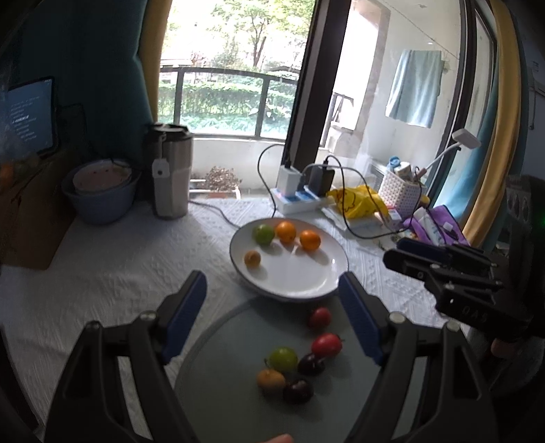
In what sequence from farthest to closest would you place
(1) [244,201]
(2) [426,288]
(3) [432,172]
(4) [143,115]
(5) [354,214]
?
(3) [432,172], (1) [244,201], (5) [354,214], (4) [143,115], (2) [426,288]

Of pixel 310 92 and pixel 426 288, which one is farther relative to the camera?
pixel 310 92

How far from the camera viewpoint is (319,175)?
1.507ft

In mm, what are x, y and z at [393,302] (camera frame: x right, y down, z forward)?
(196, 131, 284)

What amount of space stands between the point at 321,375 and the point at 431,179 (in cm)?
108.9

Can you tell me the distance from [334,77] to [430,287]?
0.500 m

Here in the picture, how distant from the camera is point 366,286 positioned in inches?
12.20

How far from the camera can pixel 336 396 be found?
0.161 metres

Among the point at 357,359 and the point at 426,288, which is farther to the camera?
the point at 357,359

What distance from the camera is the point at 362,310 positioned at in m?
0.084

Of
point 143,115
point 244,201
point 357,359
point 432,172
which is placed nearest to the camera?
point 357,359

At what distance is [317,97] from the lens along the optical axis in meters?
0.440

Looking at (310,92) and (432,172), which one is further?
(432,172)

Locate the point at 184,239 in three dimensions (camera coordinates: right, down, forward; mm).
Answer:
(-144, 31, 327)

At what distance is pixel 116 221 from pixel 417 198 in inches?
27.18

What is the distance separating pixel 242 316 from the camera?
0.236 m

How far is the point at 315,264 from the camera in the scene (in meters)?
0.325

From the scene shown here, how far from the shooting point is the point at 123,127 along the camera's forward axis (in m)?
0.269

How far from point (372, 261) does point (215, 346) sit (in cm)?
30.6

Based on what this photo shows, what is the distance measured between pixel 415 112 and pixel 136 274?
6.026 feet

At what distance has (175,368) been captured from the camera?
161 mm

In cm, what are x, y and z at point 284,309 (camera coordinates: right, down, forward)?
(1.6, 11.3, 25.6)

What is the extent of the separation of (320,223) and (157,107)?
1.310 ft
